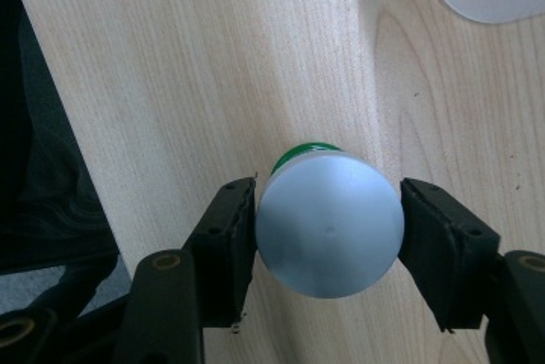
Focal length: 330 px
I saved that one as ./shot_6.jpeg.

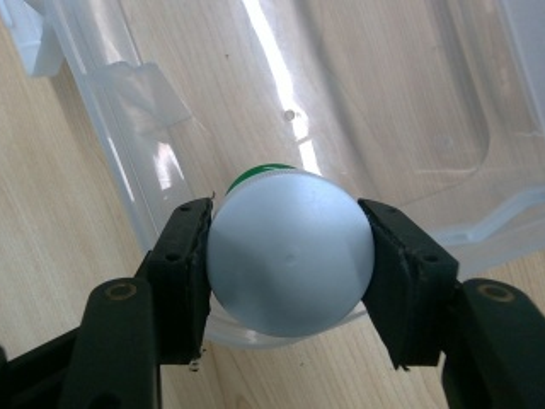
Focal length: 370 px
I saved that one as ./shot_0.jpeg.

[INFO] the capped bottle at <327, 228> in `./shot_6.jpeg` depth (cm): 8.1
